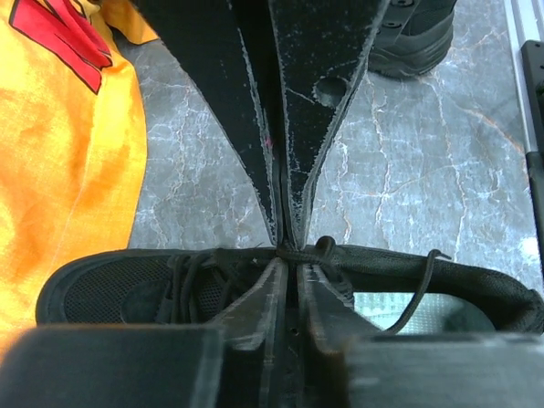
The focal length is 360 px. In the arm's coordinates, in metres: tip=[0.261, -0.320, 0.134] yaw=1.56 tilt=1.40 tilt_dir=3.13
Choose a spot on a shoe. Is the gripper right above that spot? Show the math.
Shoe: pixel (421, 47)
Going straight down, the gripper lands at: (293, 264)
Gap right in the picture ≈ 0.128 m
Gap up in the picture ≈ 0.268 m
Picture right, in the arm's axes = (cos(yaw), sin(yaw)) = (cos(1.56), sin(1.56)) = (0.011, 1.000)
Picture up, in the arm's axes = (-sin(yaw), cos(yaw)) = (-1.000, 0.011)
Move = gap right × picture right + gap up × picture up = 0.128 × (0.011, 1.000) + 0.268 × (-1.000, 0.011) = (-0.267, 0.131) m
Target = tip + move = (0.261, -0.320) + (-0.267, 0.131) = (-0.006, -0.189) m
Distance to move = √((-0.267)² + 0.131²) = 0.297 m
Lined up (within 0.02 m)? 0.297 ≥ 0.02, so no
